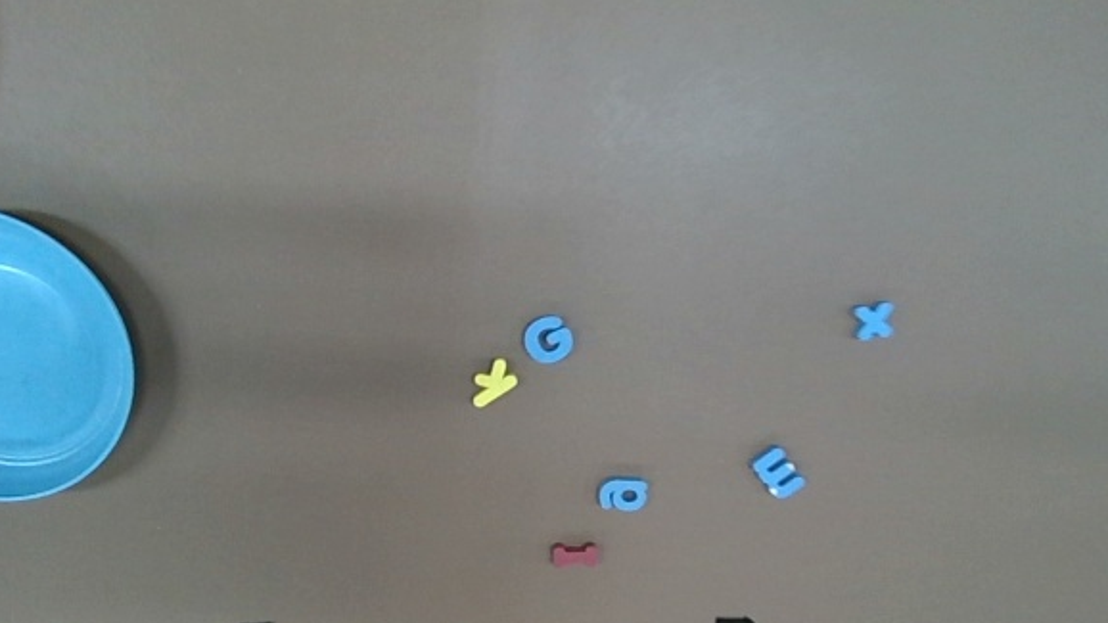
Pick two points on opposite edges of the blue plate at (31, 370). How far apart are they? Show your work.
Physical size: about 18.5 cm
Edge pixels: (30, 227), (30, 497)
Size in the image = 497 - 227 = 270 px
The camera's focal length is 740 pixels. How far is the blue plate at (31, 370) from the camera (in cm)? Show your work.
Depth = focal length * physical size / size in the image = 740 * 18.5 / 270 = 50.7 cm
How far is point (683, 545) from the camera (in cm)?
54.9
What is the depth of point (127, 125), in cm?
46.7
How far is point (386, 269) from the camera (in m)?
0.493
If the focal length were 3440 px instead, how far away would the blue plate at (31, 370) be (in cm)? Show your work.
Depth = focal length * physical size / size in the image = 3440 * 18.5 / 270 = 235.7 cm
